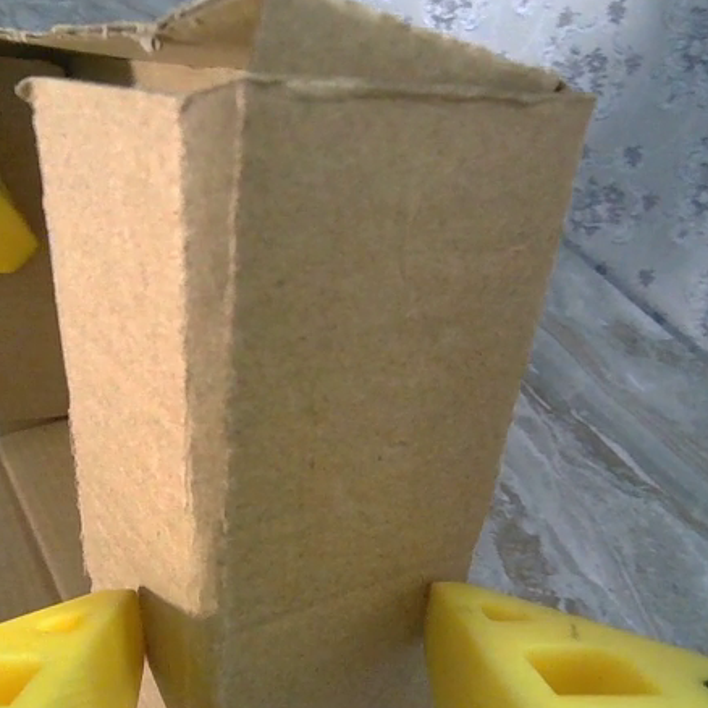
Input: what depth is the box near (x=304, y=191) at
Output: 5.5 centimeters
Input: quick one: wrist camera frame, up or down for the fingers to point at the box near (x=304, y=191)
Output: up
